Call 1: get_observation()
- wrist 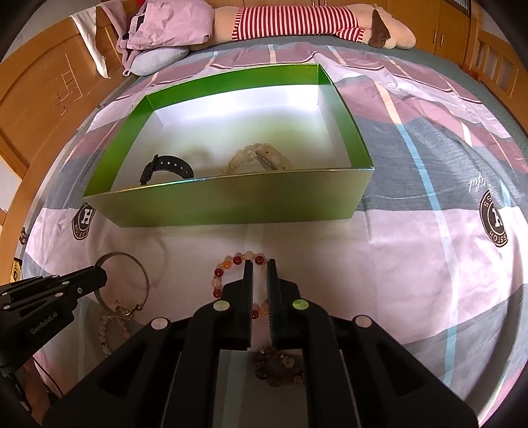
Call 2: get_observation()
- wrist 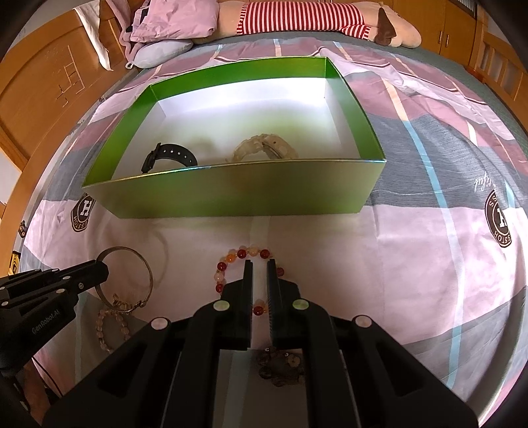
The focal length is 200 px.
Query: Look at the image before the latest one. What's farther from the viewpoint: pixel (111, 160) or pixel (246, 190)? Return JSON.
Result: {"estimate": "pixel (111, 160)"}
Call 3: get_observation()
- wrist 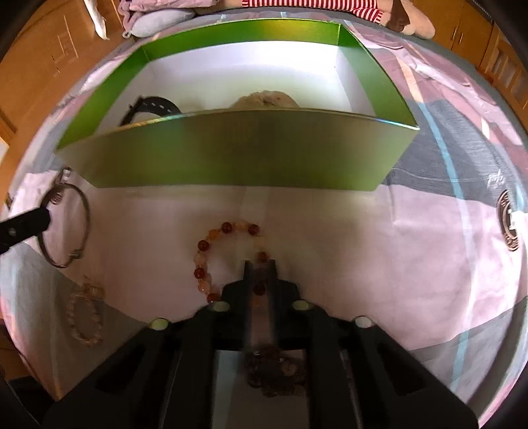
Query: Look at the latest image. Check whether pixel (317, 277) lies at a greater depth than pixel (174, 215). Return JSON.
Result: {"estimate": false}
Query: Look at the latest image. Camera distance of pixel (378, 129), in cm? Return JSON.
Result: {"estimate_cm": 8.3}
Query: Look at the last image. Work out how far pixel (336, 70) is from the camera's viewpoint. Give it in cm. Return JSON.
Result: {"estimate_cm": 20.9}
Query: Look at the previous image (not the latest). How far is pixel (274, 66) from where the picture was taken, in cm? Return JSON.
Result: {"estimate_cm": 22.4}
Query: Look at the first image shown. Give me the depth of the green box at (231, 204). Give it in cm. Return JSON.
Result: {"estimate_cm": 16.4}
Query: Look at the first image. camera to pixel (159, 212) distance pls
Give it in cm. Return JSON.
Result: {"estimate_cm": 17.9}
